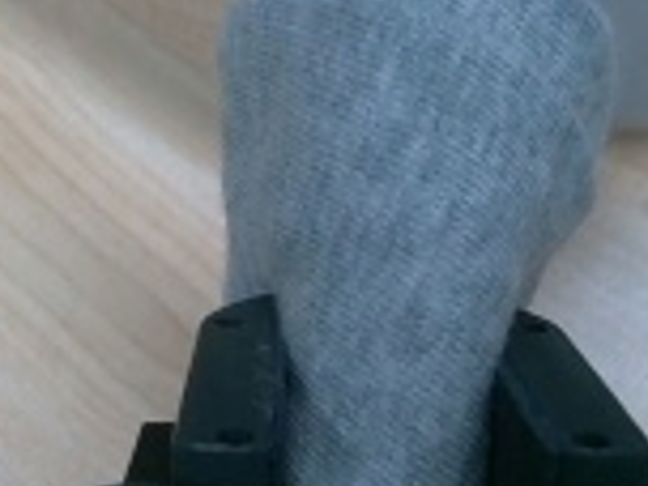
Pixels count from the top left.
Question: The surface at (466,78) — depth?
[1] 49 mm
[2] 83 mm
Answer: [2] 83 mm

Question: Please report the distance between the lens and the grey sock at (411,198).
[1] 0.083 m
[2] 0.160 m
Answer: [1] 0.083 m

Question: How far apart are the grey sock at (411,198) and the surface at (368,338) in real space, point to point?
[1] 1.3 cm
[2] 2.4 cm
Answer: [1] 1.3 cm

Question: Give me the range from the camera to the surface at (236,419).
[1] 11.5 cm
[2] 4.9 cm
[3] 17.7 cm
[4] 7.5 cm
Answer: [4] 7.5 cm

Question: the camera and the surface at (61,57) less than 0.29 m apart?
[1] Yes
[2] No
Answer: [1] Yes

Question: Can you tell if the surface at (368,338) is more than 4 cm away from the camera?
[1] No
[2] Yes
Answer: [2] Yes

